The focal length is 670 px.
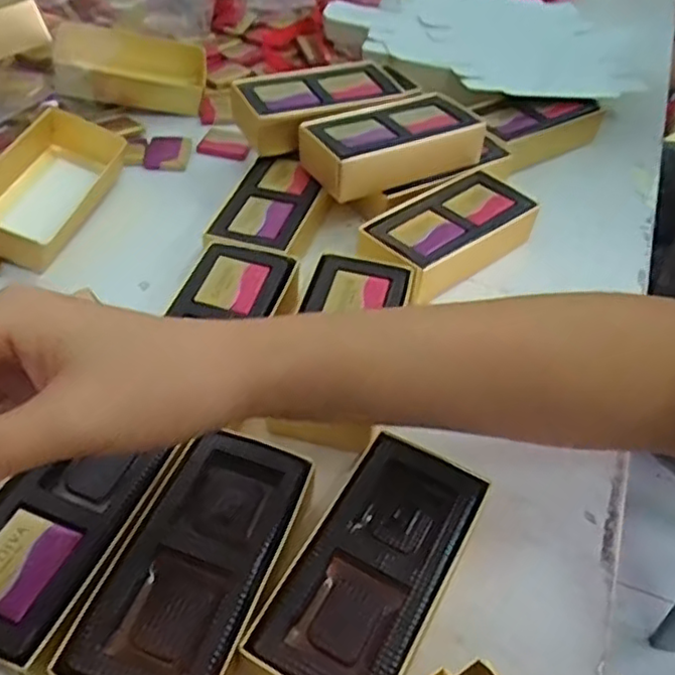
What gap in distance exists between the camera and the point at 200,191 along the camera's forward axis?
489mm

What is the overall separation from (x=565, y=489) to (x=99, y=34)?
1.560 feet

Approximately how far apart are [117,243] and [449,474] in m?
0.276

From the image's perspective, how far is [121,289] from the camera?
0.419 meters

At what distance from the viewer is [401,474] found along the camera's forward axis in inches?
11.77

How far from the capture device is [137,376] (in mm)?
209

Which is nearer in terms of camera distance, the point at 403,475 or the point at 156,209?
the point at 403,475

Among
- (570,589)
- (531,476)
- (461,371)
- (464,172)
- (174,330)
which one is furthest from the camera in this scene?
(464,172)

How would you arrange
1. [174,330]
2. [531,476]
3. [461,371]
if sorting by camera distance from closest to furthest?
[174,330] < [461,371] < [531,476]

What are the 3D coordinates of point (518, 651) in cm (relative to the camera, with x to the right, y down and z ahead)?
(7.5, 13.0, 27.6)

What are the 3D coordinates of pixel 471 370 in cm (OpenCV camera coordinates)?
(5.1, 1.2, 25.3)

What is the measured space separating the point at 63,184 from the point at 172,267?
115mm

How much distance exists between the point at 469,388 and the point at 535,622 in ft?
0.365

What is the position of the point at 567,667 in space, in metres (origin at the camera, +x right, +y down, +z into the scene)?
(0.094, 0.135, 0.272)

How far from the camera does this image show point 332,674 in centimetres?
24.2

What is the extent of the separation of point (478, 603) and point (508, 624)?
1.4cm

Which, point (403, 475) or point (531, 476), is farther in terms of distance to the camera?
point (531, 476)

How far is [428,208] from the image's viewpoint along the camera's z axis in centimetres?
43.2

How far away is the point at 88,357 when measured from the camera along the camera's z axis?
8.07 inches

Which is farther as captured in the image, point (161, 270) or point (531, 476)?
point (161, 270)

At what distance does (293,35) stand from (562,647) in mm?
573

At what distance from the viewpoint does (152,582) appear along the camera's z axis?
254 mm

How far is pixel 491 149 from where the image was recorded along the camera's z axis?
48.3 centimetres
